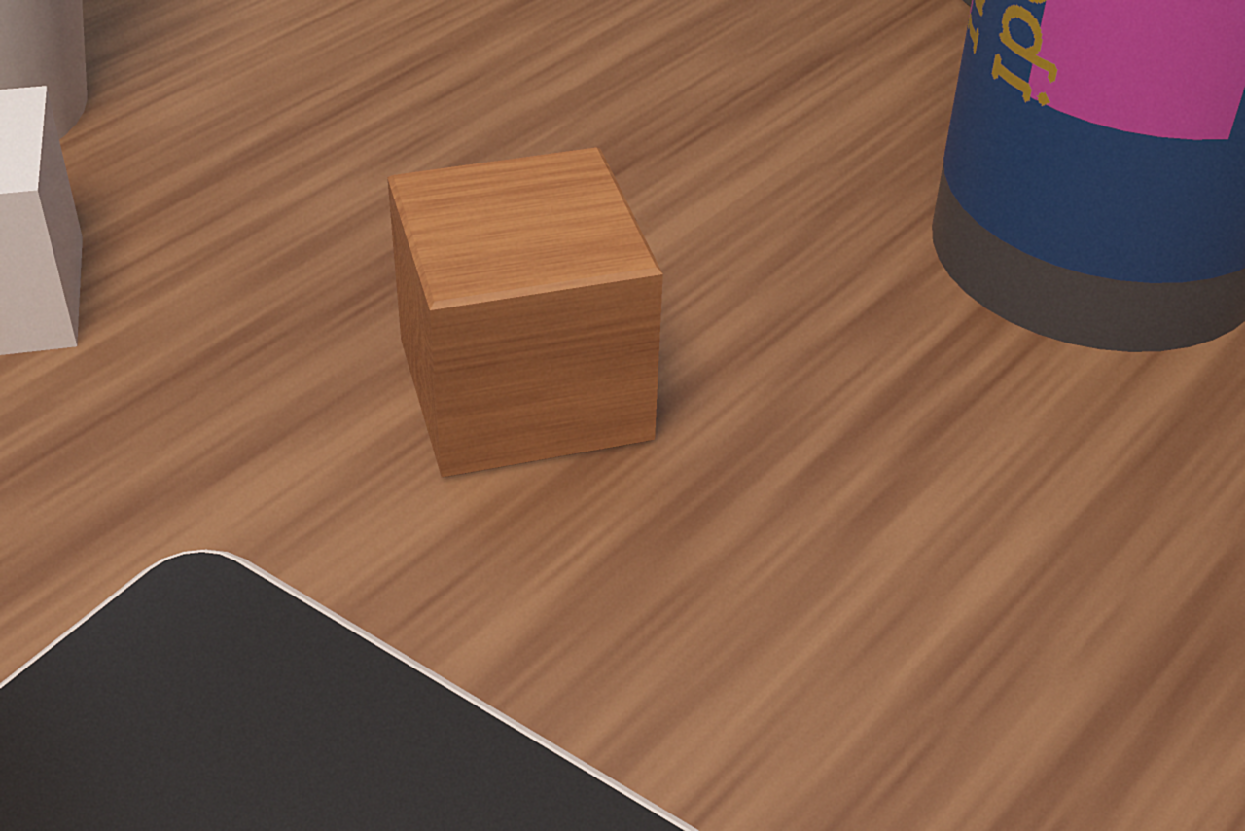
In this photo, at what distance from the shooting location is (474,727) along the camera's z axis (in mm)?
213

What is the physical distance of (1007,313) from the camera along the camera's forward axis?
290 mm

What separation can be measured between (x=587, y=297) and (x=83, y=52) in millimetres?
145

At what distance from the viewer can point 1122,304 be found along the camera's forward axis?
0.915 feet

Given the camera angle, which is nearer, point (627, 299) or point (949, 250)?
point (627, 299)

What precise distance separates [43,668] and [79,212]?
0.12 m

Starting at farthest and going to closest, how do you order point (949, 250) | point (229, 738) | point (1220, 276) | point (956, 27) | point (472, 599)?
point (956, 27)
point (949, 250)
point (1220, 276)
point (472, 599)
point (229, 738)

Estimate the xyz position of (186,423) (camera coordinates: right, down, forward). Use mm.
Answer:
(-70, 1, 266)

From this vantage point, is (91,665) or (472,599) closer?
(91,665)

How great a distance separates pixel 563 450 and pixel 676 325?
0.128 ft

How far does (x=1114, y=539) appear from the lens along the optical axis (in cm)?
25.2

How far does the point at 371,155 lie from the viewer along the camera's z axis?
0.33 meters

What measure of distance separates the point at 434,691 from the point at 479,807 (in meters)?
0.02

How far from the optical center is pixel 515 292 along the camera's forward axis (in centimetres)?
23.8

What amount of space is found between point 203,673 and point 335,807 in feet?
0.09

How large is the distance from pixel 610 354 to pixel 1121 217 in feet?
0.29

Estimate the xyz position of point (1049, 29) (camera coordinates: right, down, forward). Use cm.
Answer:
(6.6, -6.0, 25.6)

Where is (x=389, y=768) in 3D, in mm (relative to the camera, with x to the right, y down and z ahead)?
(-29, 44, 208)

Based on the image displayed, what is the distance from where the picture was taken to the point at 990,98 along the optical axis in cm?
27.4

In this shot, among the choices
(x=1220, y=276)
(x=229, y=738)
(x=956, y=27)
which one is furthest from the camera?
(x=956, y=27)

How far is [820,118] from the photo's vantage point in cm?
33.9

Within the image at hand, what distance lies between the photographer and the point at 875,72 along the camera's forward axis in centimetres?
35.4
